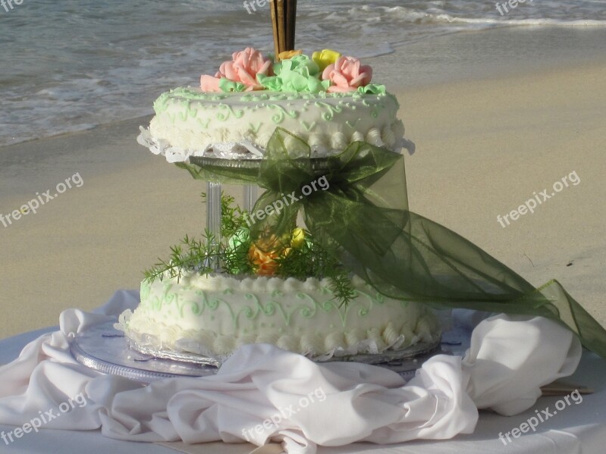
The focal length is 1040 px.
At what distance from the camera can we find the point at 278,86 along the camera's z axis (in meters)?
2.98

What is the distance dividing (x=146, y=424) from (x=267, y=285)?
497 millimetres

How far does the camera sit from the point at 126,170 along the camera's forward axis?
7472mm

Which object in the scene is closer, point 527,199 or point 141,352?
point 141,352

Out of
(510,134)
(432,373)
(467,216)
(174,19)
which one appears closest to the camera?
(432,373)

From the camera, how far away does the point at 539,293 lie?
292 cm

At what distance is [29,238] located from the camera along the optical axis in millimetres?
6339

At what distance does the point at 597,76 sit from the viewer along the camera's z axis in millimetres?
9977

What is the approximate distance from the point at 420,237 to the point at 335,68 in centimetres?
54

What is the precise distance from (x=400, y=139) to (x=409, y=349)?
1.95 feet

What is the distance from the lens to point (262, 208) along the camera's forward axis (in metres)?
2.83

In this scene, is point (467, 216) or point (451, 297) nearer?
point (451, 297)

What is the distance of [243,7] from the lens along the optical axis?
49.6ft

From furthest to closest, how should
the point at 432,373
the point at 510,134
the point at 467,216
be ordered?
1. the point at 510,134
2. the point at 467,216
3. the point at 432,373

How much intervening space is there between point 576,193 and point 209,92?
4.30 m

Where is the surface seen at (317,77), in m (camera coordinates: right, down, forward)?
(0.04, -0.43, 2.99)

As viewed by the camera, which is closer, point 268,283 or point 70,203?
point 268,283

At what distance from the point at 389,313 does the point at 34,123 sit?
663cm

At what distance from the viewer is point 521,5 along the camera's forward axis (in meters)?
15.3

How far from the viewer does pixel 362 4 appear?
15499mm

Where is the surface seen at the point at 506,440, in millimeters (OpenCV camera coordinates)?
(494, 519, 2522)

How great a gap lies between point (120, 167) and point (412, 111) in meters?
2.64

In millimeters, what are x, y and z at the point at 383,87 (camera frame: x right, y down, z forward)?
(228, -396, 2943)
